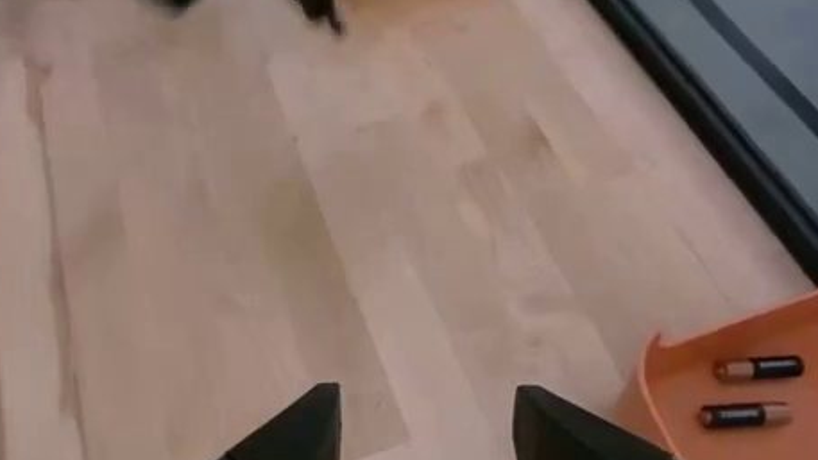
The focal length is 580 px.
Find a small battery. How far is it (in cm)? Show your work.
Location: (758, 369)
Edges: (714, 372), (802, 365)
Size in the image = √((802 − 714)² + (372 − 365)²) = 88 px
Physical size ≈ 5.3 cm
Distance from the camera = focal length × physical size / size in the image = 580 × 5.3 / 88 = 34.9 cm
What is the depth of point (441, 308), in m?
0.389
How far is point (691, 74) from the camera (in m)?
0.455
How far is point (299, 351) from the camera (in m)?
0.376
